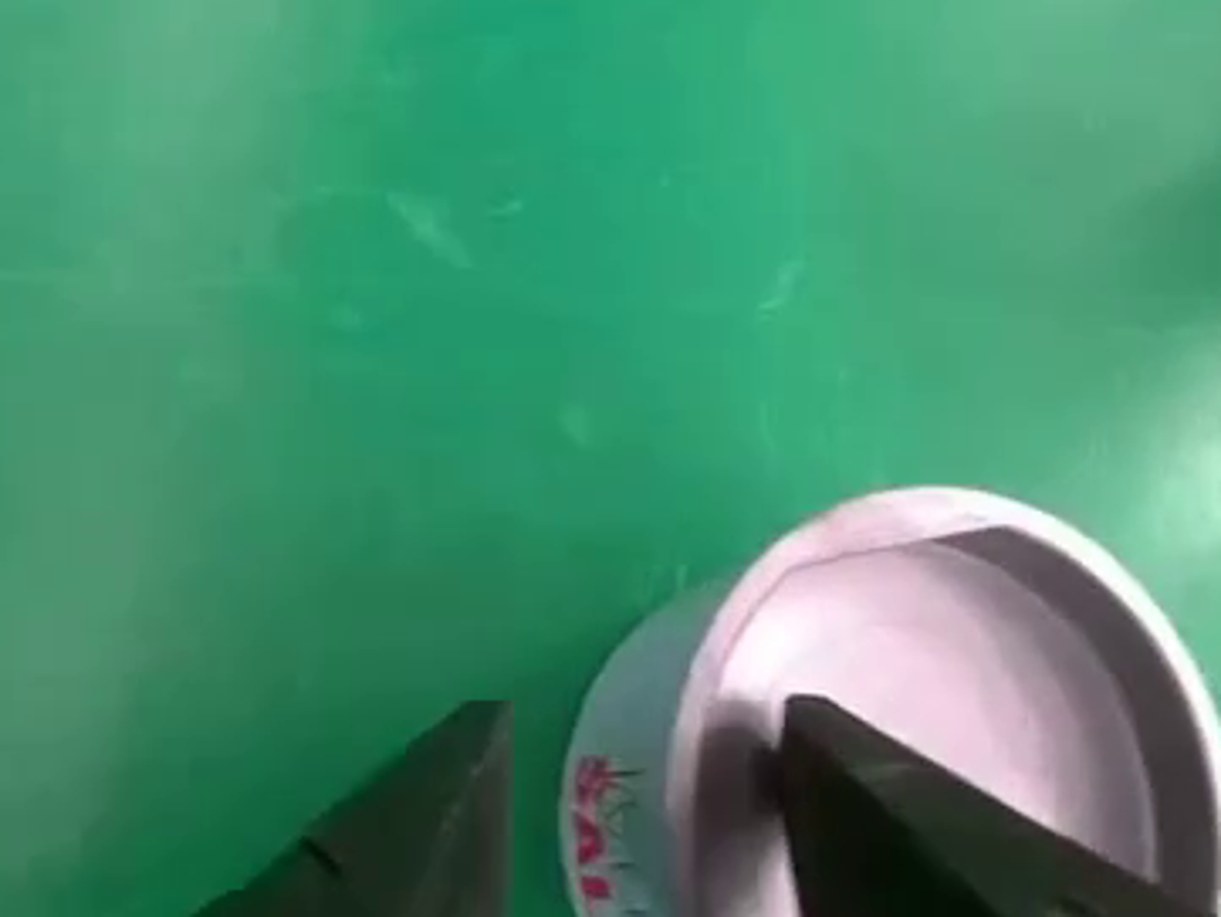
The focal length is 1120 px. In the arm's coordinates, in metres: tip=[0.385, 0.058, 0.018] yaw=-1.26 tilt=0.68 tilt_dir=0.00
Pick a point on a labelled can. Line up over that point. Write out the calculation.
Labelled can: pixel (931, 610)
Where the gripper would land: (668, 769)
Gap right in the image ~ 0.029 m
Gap up in the image ~ 0.018 m
Image right, in the arm's axes = (cos(yaw), sin(yaw)) = (cos(-1.26), sin(-1.26)) = (0.306, -0.952)
Image up, in the arm's axes = (-sin(yaw), cos(yaw)) = (0.952, 0.306)
Move = gap right * image right + gap up * image up = 0.029 * (0.306, -0.952) + 0.018 * (0.952, 0.306) = (0.026, -0.022) m
Target = tip + move = (0.385, 0.058) + (0.026, -0.022) = (0.411, 0.036) m
Distance to move = sqrt(0.026**2 + (-0.022)**2) = 0.034 m
Lined up before the move (within 0.02 m)? 0.034 >= 0.02, so no
